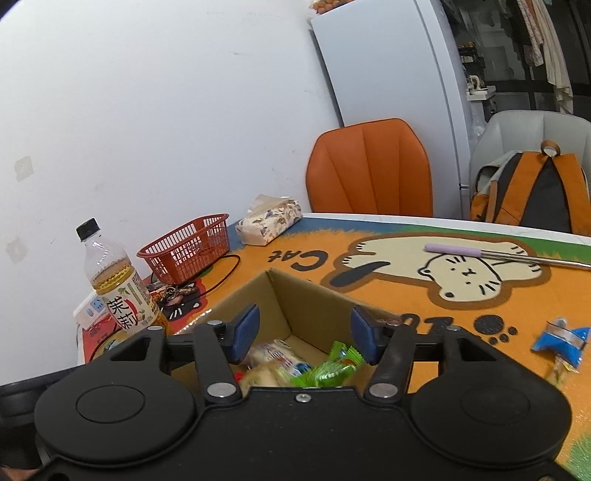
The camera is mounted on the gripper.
Q: In top-left-origin pixel coordinates, is the y of the wrapped roll minus the y of the tissue pack negative or positive?
(A) positive
(B) negative
A: (A) positive
Q: Suppose a depth sensor read the wrapped roll as exactly as far away as the tissue pack, and the reading for the tissue pack was accurate. Was the reading for the wrapped roll too low or too high?
(A) too low
(B) too high
A: (B) too high
